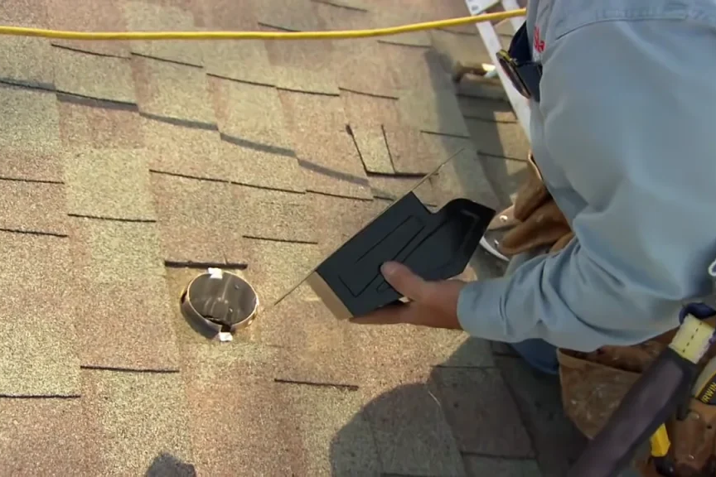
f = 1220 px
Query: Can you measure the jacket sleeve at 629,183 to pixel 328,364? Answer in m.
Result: approx 0.60 m
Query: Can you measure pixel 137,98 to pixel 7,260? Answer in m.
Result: approx 0.39 m
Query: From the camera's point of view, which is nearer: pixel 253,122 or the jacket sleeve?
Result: The jacket sleeve sits closer.
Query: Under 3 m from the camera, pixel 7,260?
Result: Yep
